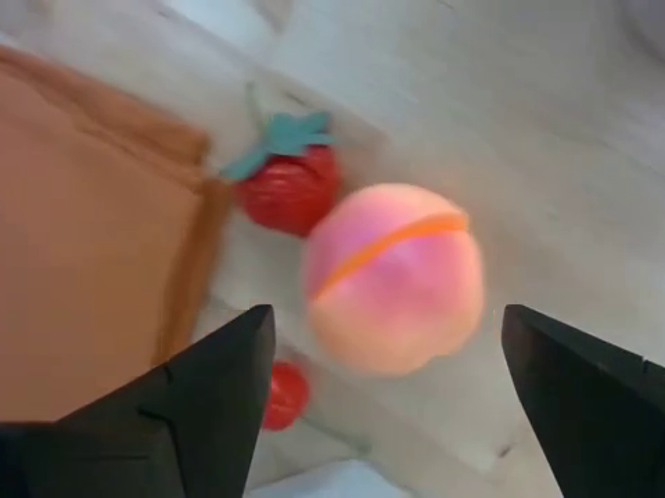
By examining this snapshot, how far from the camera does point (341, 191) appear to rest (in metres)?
0.155

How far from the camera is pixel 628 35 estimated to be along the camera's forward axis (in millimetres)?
117

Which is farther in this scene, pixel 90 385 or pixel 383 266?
pixel 90 385

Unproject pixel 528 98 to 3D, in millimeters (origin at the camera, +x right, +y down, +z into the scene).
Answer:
(58, -44, 129)

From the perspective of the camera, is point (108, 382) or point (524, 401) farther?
point (108, 382)

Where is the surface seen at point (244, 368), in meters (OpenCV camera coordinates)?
(-0.016, 0.022, 0.083)

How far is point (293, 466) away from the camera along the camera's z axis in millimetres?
188

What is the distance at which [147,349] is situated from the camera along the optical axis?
18.2 cm

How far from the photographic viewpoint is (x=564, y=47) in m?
0.123

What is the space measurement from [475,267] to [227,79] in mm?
107

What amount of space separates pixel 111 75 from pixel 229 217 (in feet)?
0.234

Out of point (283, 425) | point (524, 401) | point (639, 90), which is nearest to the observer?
point (524, 401)

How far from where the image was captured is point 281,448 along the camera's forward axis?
7.41 inches

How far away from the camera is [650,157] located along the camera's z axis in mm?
122

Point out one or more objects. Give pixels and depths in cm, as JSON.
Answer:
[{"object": "strawberry", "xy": [287, 187], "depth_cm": 13.0}]

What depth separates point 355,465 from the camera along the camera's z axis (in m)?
0.174

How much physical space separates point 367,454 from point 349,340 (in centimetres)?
8.3

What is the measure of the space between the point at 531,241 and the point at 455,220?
0.120 feet
